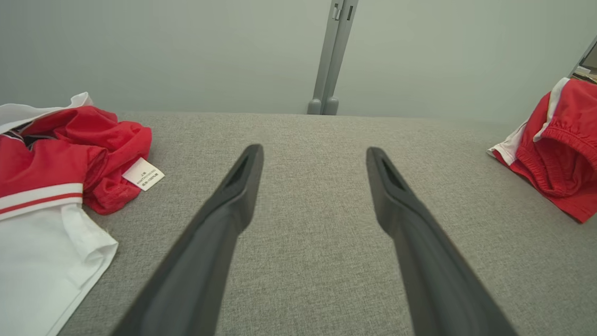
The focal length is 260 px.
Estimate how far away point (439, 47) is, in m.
0.71
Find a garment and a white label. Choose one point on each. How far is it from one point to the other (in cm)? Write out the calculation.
Garment: pixel (548, 149), depth: about 34.7 cm
White label: pixel (142, 174), depth: about 23.5 cm
Offset across the image: about 48.9 cm
Depth offset = 34.7 - 23.5 = 11.2 cm
Distance = sqrt(offset across the image^2 + depth offset^2) = sqrt(48.9^2 + 11.2^2) = 50.2 cm
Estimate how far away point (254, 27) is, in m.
0.56
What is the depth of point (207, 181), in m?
0.25
